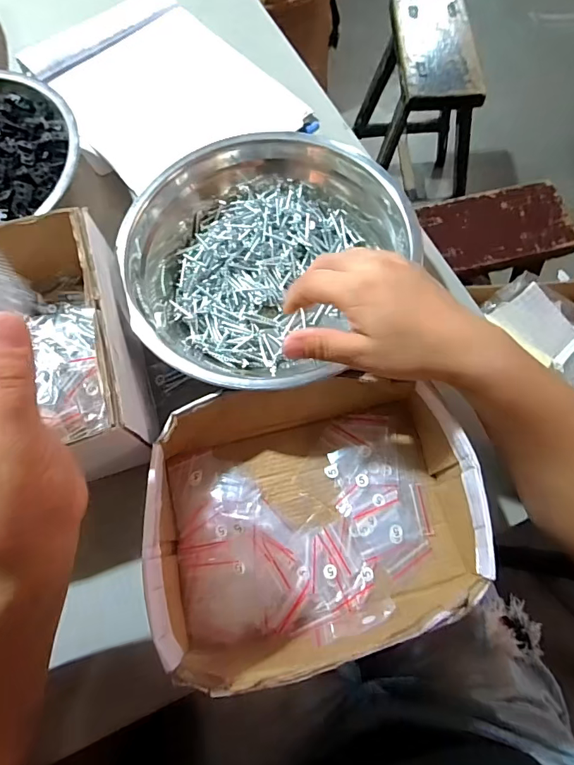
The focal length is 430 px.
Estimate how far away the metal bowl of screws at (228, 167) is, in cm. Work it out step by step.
Endpoints: (116, 255), (422, 255)
Physical size ≈ 28.5 cm
Size in the image = 422 − 116 = 306 px
Distance = focal length × physical size / size in the image = 430 × 28.5 / 306 = 40.0 cm
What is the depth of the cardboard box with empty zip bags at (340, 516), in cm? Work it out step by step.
Endpoints: (142, 535), (493, 535)
Physical size ≈ 26.0 cm
Size in the image = 493 − 142 = 351 px
Distance = focal length × physical size / size in the image = 430 × 26.0 / 351 = 31.9 cm
